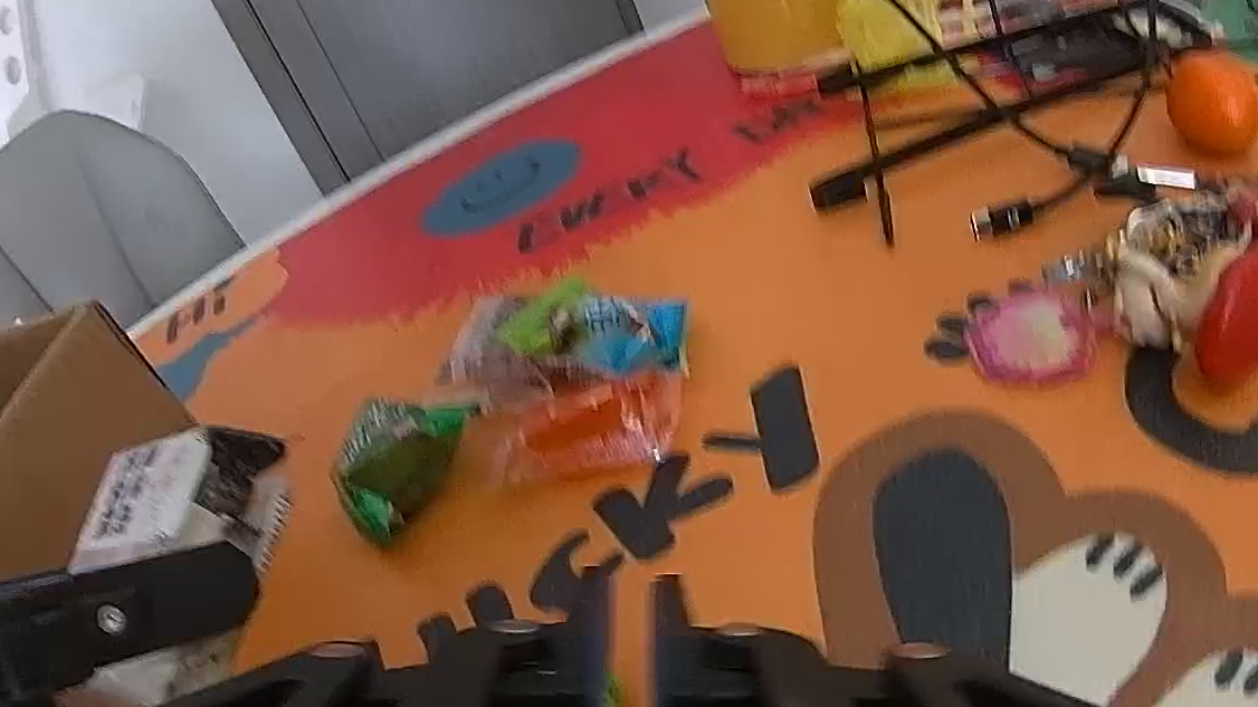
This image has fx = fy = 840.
(1) Spin the picture a full turn in its own plane. Which side of the yellow tape roll is the green snack packet at column 393, row 461 on then, left or right?
Solution: left
(2) Assuming they are the same real size, which would fill less of this camera's frame, the yellow tape roll or the green snack packet at column 393, row 461?
Solution: the yellow tape roll
(3) If I put my fingers on the left side of the yellow tape roll, from the camera's view, are they between the yellow tape roll and the green snack packet at column 393, row 461?
Solution: yes
(4) Applying a synthetic depth-of-field filter focused right near the lens, which would lose less detail, the yellow tape roll or the green snack packet at column 393, row 461?
Solution: the green snack packet
